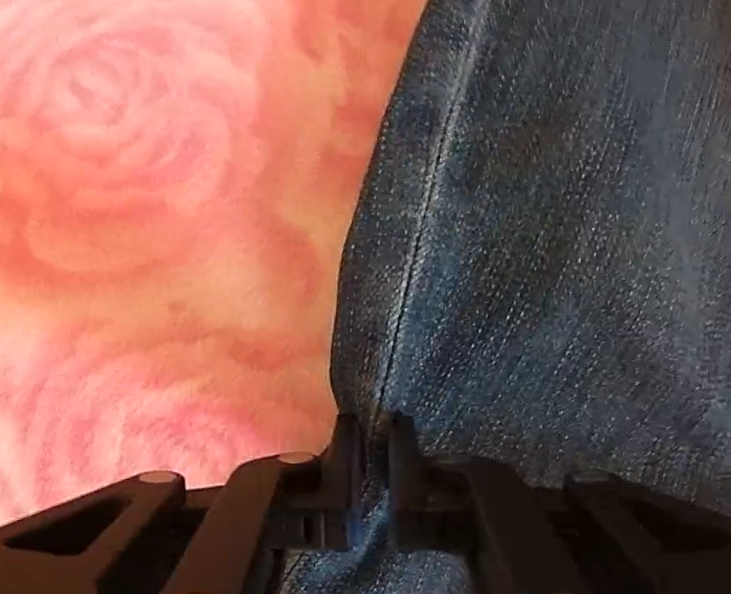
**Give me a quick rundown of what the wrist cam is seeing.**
A black two-finger gripper at the bottom of the frame is at the edge of a piece of dark blue denim with a stitched seam running along it. The denim fills the right side, and a pink and orange fabric with a rose print fills the left.

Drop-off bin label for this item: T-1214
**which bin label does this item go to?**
It goes to the bin labelled T-1214.

**How much distance separates the camera from the spot at pixel (82,269)? Tell me briefly.**
About 0.175 m.

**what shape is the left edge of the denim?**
It's a long, gentle curve that bows out to the left toward the lower part of the frame.

**Please tell me whether the spot at pixel (210,64) or the spot at pixel (505,411) is farther from the camera. Answer in a sentence.**
The more distant is the spot at pixel (210,64).

**Is the spot at pixel (207,350) set back farther from the camera than the spot at pixel (580,161)? True or false?**
true

**What distance is the pink rose-patterned blanket at pixel (49,117) from the camera at? Tell me briefly.**
Depth: 0.179 m.

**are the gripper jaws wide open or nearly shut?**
nearly shut

